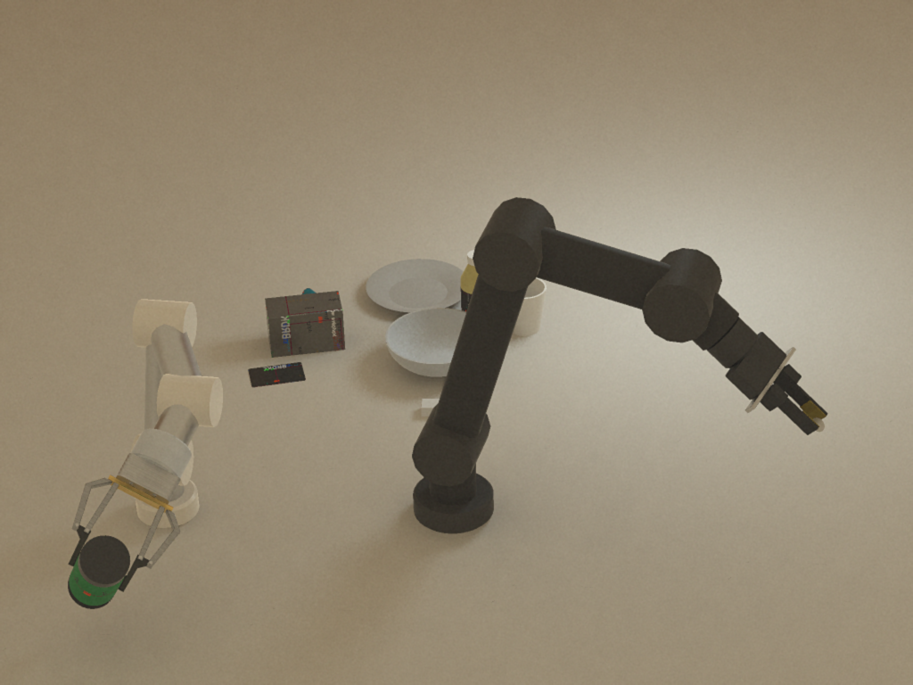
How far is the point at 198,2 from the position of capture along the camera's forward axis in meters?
4.478

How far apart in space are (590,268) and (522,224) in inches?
4.15

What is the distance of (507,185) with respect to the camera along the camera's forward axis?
3728 mm

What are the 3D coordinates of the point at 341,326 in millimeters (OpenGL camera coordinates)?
(-183, 25, -3250)

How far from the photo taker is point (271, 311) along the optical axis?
10.619ft

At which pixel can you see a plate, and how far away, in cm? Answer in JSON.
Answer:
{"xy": [415, 284], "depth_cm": 343.2}

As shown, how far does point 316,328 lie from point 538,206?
698 millimetres

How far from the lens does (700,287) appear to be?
102.15 inches

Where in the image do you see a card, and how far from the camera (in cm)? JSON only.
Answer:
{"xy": [276, 375], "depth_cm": 321.7}

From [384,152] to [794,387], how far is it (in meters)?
1.393

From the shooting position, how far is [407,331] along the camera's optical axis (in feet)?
10.713

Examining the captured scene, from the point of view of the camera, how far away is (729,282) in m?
3.422

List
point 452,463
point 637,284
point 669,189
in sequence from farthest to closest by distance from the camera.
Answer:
point 669,189, point 452,463, point 637,284

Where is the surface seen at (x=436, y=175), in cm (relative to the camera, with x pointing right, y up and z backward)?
(-3.7, 31.0, -377.0)

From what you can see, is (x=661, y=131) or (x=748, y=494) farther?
(x=661, y=131)

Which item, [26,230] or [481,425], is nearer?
[481,425]

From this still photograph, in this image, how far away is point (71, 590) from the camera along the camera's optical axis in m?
2.619

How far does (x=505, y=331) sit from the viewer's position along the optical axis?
269.5cm

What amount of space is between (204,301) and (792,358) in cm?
97.8
